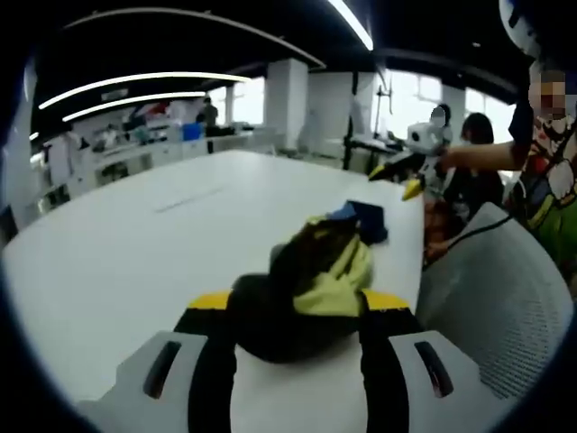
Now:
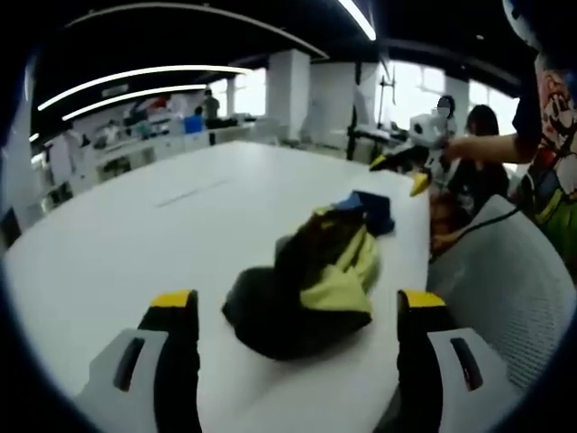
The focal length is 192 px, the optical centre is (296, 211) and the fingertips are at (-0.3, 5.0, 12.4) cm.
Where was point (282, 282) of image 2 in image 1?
[277, 289]
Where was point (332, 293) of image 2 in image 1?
[324, 299]
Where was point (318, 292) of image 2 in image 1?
[311, 298]
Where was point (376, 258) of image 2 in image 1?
[369, 266]
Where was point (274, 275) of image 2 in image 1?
[268, 281]
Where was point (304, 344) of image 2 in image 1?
[298, 347]
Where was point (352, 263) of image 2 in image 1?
[345, 271]
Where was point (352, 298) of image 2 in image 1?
[344, 304]
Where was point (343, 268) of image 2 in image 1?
[336, 275]
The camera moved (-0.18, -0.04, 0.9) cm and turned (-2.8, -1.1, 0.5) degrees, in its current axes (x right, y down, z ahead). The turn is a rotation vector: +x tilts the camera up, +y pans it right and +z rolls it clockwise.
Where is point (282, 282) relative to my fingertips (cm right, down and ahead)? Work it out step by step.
Match in image 1: (277, 289)
Lens distortion: small
Corrected for the turn = (277, 289) rotated by (2.8, 1.1, -0.5) degrees = (282, 278)
Parallax in y = 278 - 282 = -4 px, too small to triangulate
Depth: about 17.3 cm
Right of the camera: about -1.3 cm
Down from the camera: about 6.8 cm
From the fingertips = (right, down, depth) - fingertips = (-1.3, 6.8, 17.3) - (-0.3, 5.0, 12.4) = (-1.0, 1.8, 4.9) cm
Between the fingers? no
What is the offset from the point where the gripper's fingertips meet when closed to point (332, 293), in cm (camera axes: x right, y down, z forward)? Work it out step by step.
Match in image 1: (324, 299)
Lens distortion: small
Corrected for the turn = (324, 299) rotated by (2.8, 1.1, -0.5) degrees = (328, 288)
Parallax in y = 288 - 293 = -5 px, too small to triangulate
Depth: about 17.4 cm
Right of the camera: about 3.5 cm
Down from the camera: about 8.1 cm
From the fingertips = (right, down, depth) - fingertips = (3.5, 8.1, 17.4) - (-0.3, 5.0, 12.4) = (3.8, 3.1, 5.0) cm
Between the fingers? no
